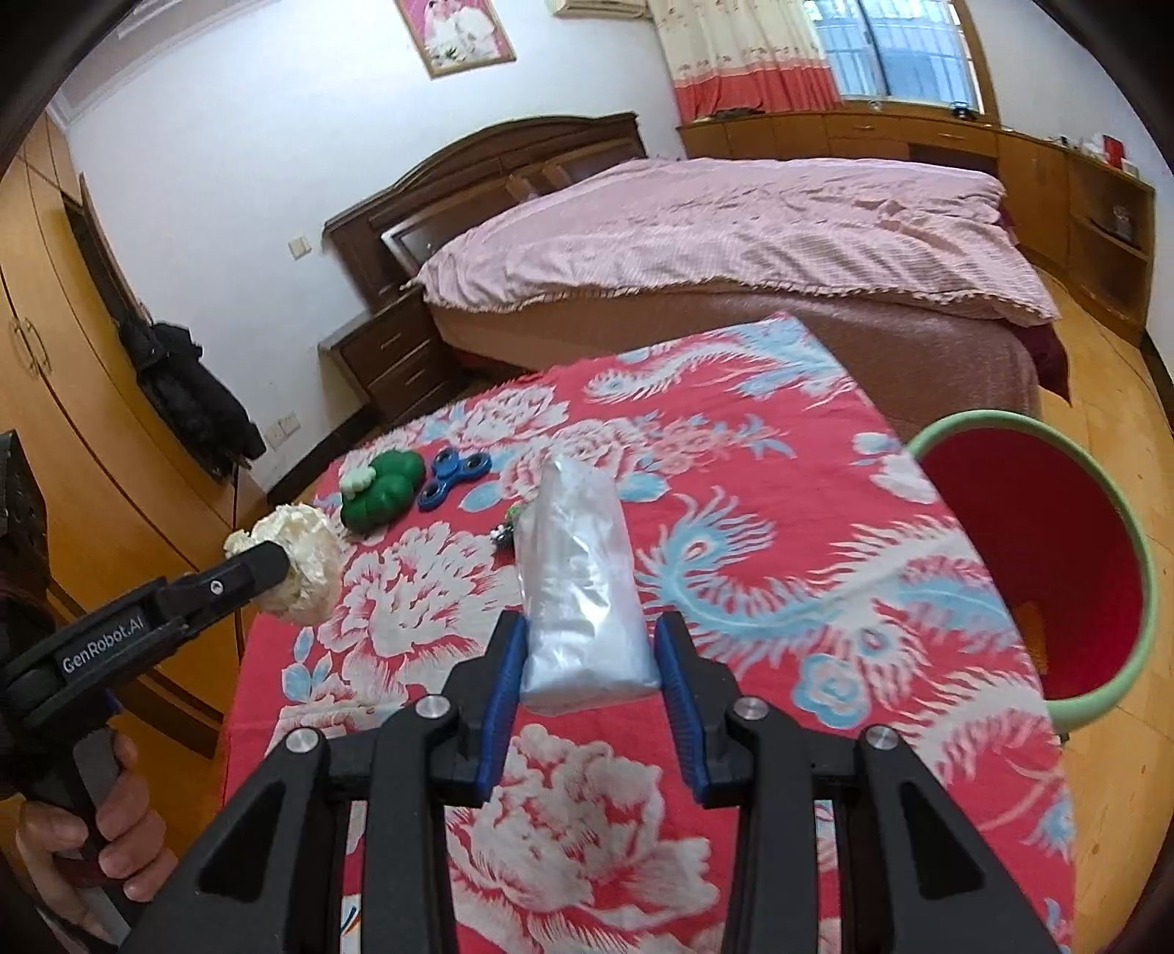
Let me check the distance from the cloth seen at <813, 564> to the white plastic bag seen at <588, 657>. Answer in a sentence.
It comes to 6.3in.
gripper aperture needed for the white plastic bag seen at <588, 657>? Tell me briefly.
The white plastic bag seen at <588, 657>: about 1.2in.
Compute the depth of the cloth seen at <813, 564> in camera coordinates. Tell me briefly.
8.3in, roughly.
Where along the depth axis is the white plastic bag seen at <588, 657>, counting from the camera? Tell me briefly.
About 4.0in from the camera.
